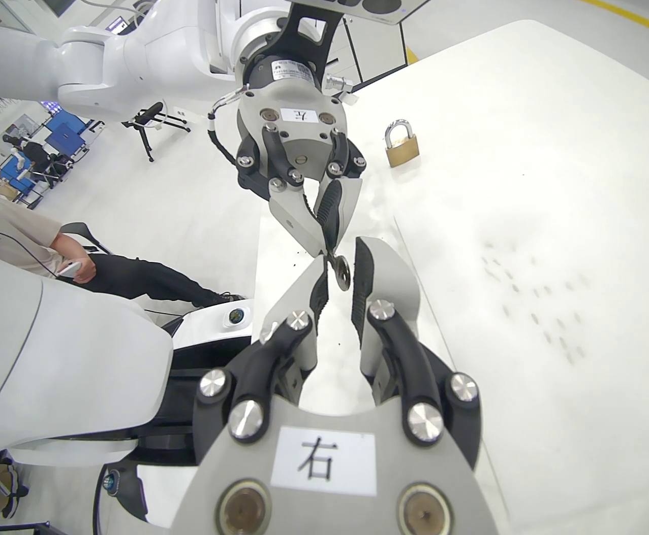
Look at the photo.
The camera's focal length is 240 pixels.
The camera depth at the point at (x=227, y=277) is 148.4 centimetres.
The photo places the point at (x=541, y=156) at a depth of 25.6 centimetres.
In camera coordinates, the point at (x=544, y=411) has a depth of 16.6 centimetres.
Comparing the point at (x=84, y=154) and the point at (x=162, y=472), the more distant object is the point at (x=84, y=154).
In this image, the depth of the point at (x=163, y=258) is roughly 190.4 centimetres.
